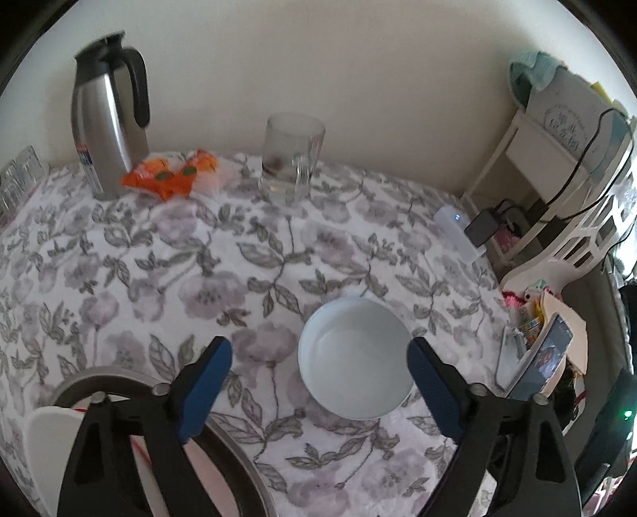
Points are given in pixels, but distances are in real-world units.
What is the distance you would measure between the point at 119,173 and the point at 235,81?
246 millimetres

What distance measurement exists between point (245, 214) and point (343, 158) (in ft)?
0.848

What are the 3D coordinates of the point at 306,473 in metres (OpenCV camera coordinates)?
(-0.010, 0.193, 0.178)

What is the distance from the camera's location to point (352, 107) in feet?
1.221

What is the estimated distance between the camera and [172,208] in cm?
30.0

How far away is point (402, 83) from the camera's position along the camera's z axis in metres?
0.325

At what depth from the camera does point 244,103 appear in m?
0.347

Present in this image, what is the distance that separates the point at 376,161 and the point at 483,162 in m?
0.290

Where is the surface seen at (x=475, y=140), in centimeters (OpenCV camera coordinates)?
(35.9, -30.4, 40.9)

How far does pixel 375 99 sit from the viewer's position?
356 mm

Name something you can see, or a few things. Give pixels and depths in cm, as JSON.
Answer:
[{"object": "floral tablecloth", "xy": [199, 259], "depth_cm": 27.3}]

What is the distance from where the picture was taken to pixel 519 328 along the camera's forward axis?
1.062 ft

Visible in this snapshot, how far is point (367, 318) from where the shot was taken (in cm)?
23.9

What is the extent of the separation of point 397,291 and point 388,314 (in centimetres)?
8.7

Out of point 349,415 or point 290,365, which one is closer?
point 349,415

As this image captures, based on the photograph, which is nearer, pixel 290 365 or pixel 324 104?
pixel 290 365

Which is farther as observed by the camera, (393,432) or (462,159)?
(462,159)

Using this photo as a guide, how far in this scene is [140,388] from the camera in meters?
0.135
